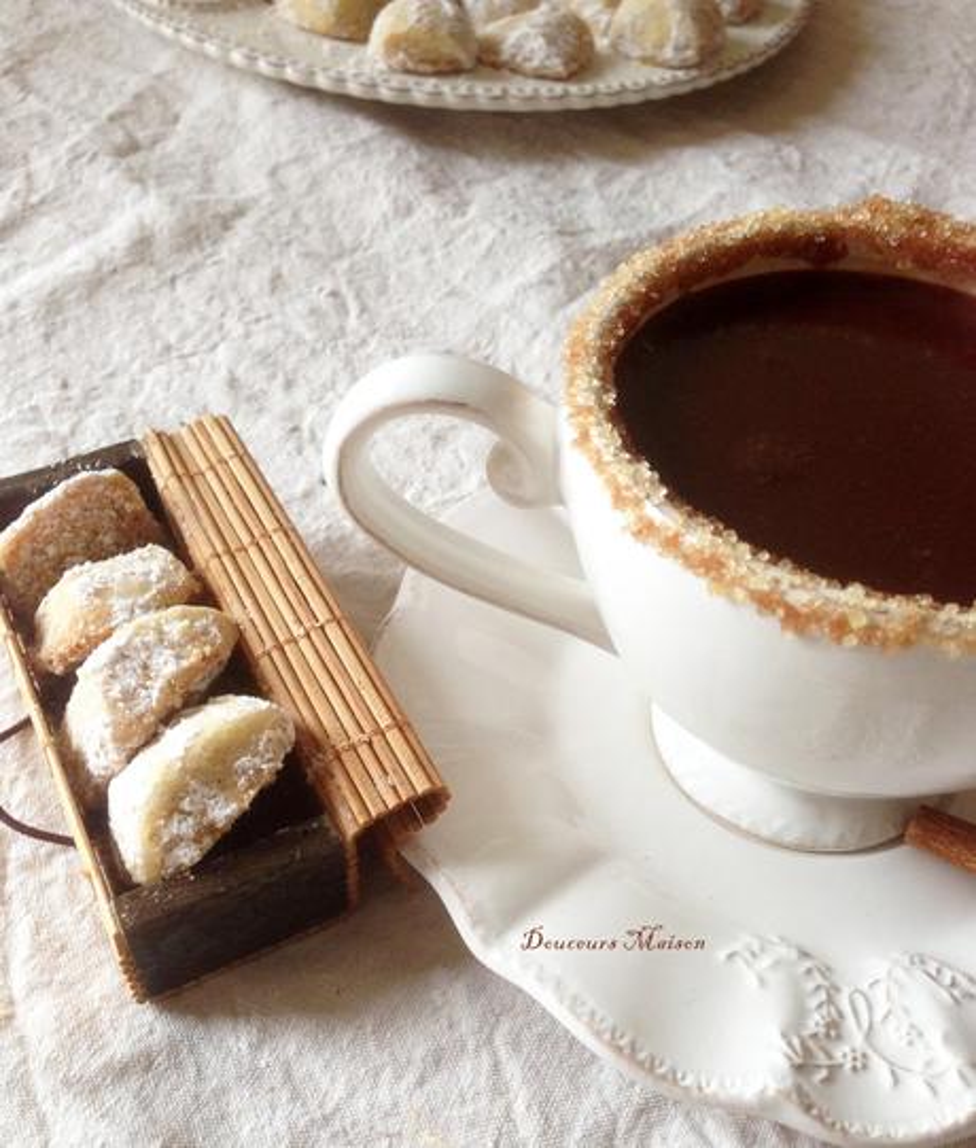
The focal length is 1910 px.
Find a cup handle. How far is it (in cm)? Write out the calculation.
Pixel: (506, 478)
Opposite edges: (372, 372), (603, 648)
Span in the image = sqrt((603 - 372)^2 + (648 - 372)^2) = 360 px
Real span ≈ 7.5 cm
Depth = focal length * real span / span in the image = 1910 * 7.5 / 360 = 39.8 cm
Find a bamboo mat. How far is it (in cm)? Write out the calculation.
Pixel: (295, 633)
Opposite edges: (181, 429), (410, 828)
Span in the image = sqrt((410 - 181)^2 + (828 - 429)^2) = 460 px
Real span ≈ 10.0 cm
Depth = focal length * real span / span in the image = 1910 * 10.0 / 460 = 41.5 cm
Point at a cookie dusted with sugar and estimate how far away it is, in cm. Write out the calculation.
Pixel: (196, 784)
Opposite edges: (122, 858), (274, 705)
Span in the image = sqrt((274 - 122)^2 + (858 - 705)^2) = 216 px
Real span ≈ 4.2 cm
Depth = focal length * real span / span in the image = 1910 * 4.2 / 216 = 37.1 cm
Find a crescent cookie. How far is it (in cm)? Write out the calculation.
Pixel: (141, 686)
Opposite edges: (75, 760), (213, 610)
Span in the image = sqrt((213 - 75)^2 + (760 - 610)^2) = 204 px
Real span ≈ 4.2 cm
Depth = focal length * real span / span in the image = 1910 * 4.2 / 204 = 39.3 cm
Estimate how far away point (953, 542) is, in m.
0.362
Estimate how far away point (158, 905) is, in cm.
36.2
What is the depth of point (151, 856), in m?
0.365
